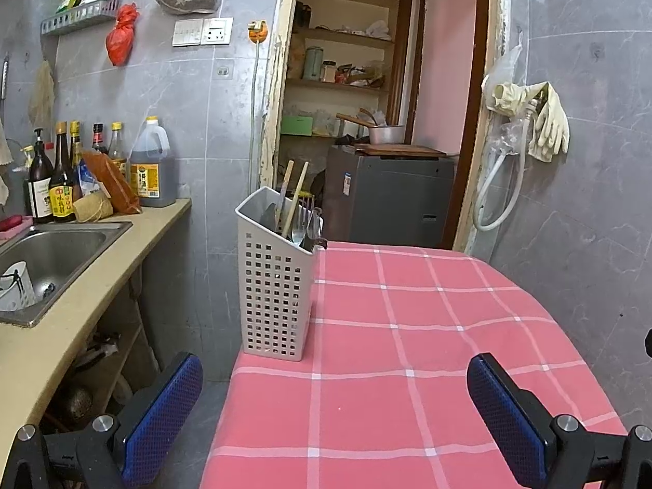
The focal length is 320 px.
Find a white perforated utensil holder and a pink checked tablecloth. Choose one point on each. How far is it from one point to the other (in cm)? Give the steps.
White perforated utensil holder: at (276, 276), depth ≈ 30.6 cm
Pink checked tablecloth: at (393, 396), depth ≈ 30.8 cm
Gap in the image plane ≈ 17.0 cm
Depth gap = 30.8 - 30.6 = 0.2 cm
Distance = √(gap in the image plane² + depth gap²) = √(17.0² + 0.2²) = 17.0 cm
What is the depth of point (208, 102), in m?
0.766
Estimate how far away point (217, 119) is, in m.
0.793
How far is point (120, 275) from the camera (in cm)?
44.3
